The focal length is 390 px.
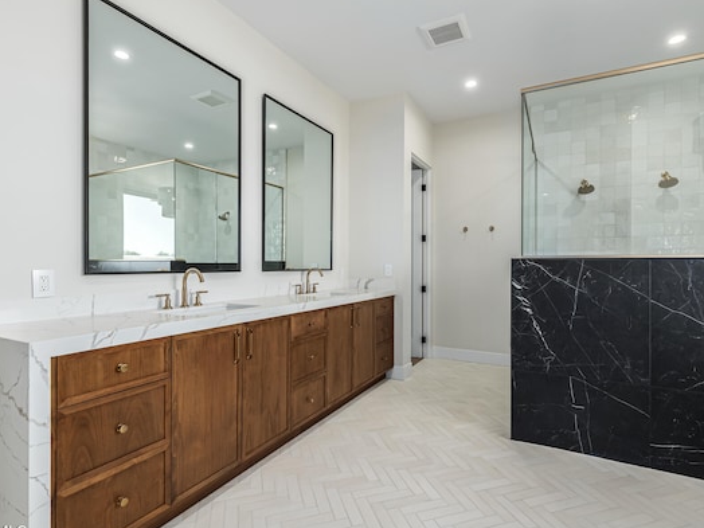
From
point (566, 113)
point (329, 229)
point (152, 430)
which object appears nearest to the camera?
point (152, 430)

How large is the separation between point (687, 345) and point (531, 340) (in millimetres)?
819

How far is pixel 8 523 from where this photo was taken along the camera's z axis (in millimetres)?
1359

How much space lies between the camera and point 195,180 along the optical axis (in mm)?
2535

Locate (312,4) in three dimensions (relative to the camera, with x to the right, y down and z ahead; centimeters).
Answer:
(-27, -180, 278)

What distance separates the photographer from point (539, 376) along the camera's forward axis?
2586 millimetres

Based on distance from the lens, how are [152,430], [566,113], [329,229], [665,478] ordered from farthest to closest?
[329,229] > [566,113] > [665,478] > [152,430]

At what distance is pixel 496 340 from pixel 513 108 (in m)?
2.75

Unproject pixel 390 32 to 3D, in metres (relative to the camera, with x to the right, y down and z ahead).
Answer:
(0.30, -1.80, 3.11)

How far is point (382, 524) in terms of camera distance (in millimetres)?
1801

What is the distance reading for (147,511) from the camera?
1.67 m

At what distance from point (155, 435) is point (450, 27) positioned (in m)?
3.27

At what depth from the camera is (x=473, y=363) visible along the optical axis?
4.77 meters

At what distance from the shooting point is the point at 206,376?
1.95 metres

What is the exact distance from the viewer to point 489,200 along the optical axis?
476 centimetres

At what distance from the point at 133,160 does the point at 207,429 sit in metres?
1.47

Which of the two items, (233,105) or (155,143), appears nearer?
(155,143)

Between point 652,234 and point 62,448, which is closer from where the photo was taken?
point 62,448

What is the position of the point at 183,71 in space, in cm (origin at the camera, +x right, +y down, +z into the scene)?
(-104, -118, 248)

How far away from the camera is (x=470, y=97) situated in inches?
169

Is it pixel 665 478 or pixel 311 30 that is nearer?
pixel 665 478

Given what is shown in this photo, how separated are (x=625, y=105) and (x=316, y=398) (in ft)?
9.35

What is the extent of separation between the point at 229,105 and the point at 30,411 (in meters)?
2.19
